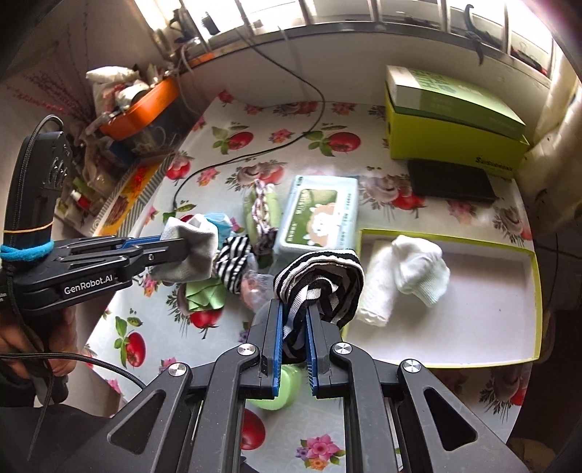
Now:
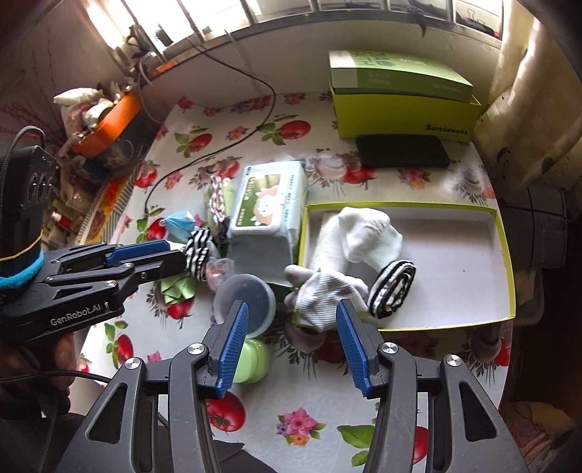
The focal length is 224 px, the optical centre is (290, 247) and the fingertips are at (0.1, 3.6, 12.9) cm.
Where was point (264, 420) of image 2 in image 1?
[285, 443]
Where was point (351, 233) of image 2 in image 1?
[405, 262]
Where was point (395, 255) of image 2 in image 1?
[444, 289]
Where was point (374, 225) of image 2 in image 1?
[430, 257]
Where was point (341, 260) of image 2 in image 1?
[391, 289]
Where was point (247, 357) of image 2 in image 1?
[284, 380]
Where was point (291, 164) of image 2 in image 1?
[348, 181]
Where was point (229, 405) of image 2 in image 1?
[250, 424]
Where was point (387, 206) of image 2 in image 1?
[439, 239]
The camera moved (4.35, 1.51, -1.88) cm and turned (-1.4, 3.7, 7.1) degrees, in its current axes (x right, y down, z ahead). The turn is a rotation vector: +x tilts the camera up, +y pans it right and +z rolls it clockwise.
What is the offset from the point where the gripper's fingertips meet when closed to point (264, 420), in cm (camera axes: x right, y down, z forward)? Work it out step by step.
Same point in image 1: (285, 443)
Lens distortion: too large to triangulate
Depth ≈ 22.2 cm
Right of the camera ≈ -3.4 cm
Down from the camera ≈ 22.2 cm
Offset = (right, down, depth) - fingertips = (-3.4, 22.2, 22.2) - (0.1, 3.6, 12.9) = (-3.5, 18.6, 9.3) cm
Between the fingers? no
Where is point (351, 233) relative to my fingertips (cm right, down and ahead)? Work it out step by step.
Same point in image 1: (405, 262)
Lens distortion: too large to triangulate
Depth ≈ 25.1 cm
Right of the camera ≈ 7.0 cm
Down from the camera ≈ -1.6 cm
Offset = (right, down, depth) - fingertips = (7.0, -1.6, 25.1) - (0.1, 3.6, 12.9) = (6.9, -5.2, 12.2) cm
Between the fingers? no
